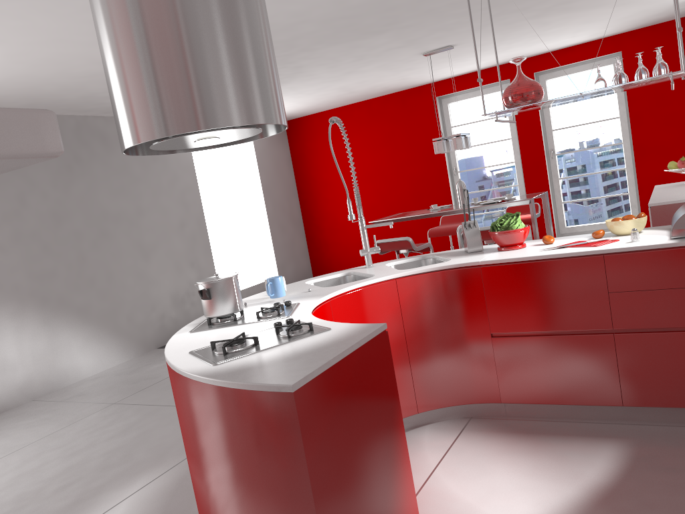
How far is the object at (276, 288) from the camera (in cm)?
298.6
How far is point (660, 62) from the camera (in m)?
2.774
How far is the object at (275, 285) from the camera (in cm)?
311.5
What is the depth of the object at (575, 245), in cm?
306.7
